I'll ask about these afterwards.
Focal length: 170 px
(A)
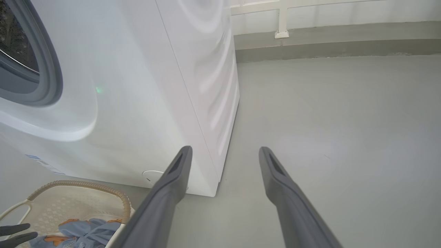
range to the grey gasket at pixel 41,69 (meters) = 0.23
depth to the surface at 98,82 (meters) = 0.20
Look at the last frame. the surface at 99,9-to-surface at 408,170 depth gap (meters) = 0.25
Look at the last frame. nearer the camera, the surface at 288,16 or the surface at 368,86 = surface at 368,86
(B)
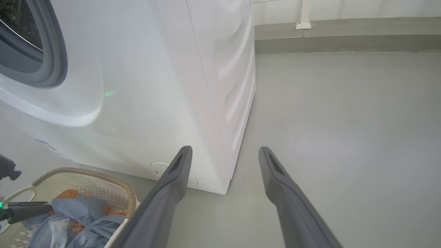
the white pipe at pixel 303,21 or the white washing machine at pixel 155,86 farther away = white pipe
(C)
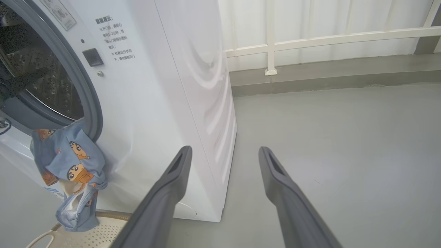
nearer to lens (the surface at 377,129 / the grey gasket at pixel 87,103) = grey gasket at pixel 87,103
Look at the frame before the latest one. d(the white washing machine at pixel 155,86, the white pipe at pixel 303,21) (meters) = 0.95
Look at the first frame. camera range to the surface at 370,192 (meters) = 0.38
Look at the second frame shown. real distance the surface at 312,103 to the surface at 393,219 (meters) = 0.38
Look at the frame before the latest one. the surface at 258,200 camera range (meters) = 0.39
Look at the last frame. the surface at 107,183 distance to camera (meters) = 0.41
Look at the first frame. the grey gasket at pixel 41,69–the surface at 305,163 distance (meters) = 0.56
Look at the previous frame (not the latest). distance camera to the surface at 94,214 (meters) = 0.35
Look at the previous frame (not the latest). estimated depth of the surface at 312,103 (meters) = 0.57
